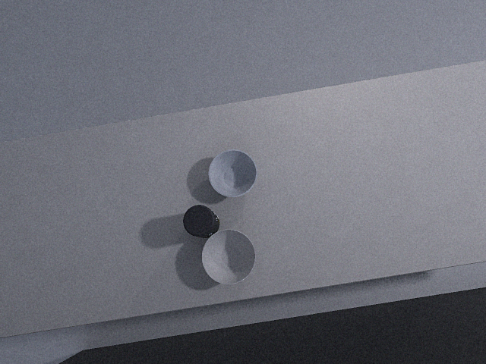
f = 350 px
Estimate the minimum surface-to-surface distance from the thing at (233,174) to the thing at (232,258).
8.1 cm.
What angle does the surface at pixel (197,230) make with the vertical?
89 degrees.
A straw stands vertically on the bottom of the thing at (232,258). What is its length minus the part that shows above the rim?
6.1 cm.
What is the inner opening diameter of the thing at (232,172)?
11.7 cm.
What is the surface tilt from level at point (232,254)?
0 degrees.
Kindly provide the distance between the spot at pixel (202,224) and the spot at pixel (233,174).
18.7 cm.
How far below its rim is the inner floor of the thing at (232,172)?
5.1 cm.
